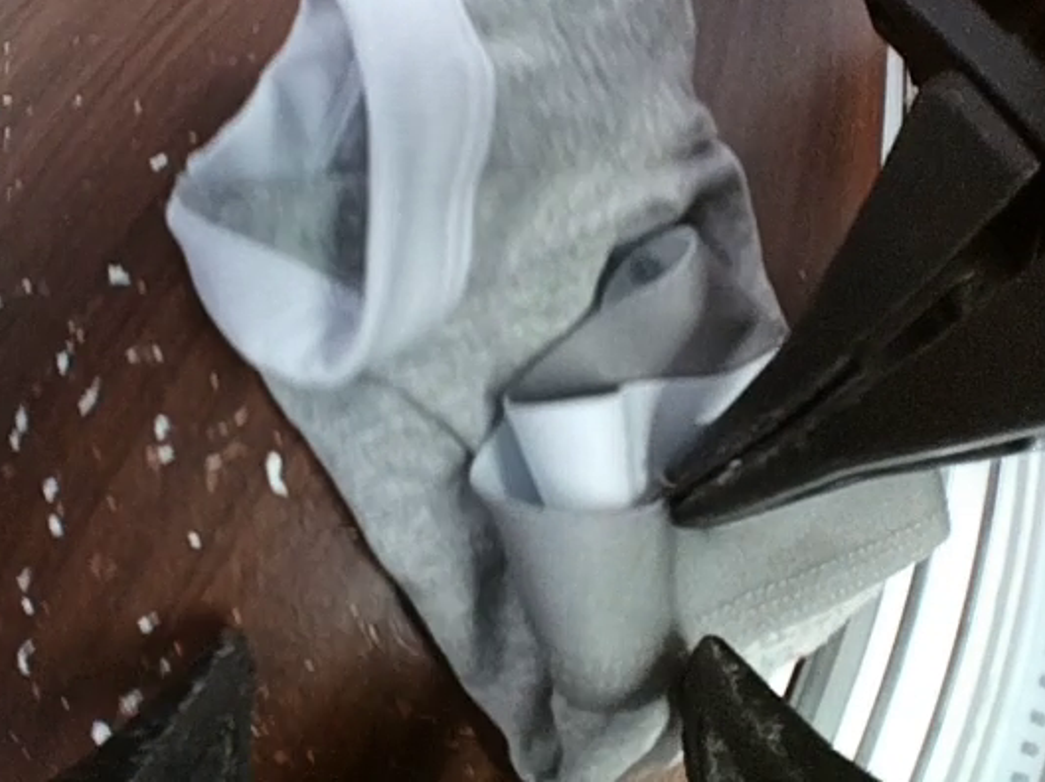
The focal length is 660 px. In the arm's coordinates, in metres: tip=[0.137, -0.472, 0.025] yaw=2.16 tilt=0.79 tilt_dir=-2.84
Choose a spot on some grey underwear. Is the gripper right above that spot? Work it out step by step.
Grey underwear: pixel (599, 230)
Spot straight below the gripper: (450, 656)
Offset right in the image ≈ 0.019 m
Offset up in the image ≈ 0.069 m
Image right, in the arm's axes = (cos(yaw), sin(yaw)) = (cos(2.16), sin(2.16)) = (-0.556, 0.831)
Image up, in the arm's axes = (-sin(yaw), cos(yaw)) = (-0.831, -0.556)
Move = offset right * image right + offset up * image up = 0.019 * (-0.556, 0.831) + 0.069 * (-0.831, -0.556) = (-0.068, -0.023) m
New position = tip + move = (0.137, -0.472) + (-0.068, -0.023) = (0.069, -0.495) m
Distance to move = sqrt((-0.068)^2 + (-0.023)^2) = 0.072 m
Lined up (within 0.02 m)? 0.072 >= 0.02, so no
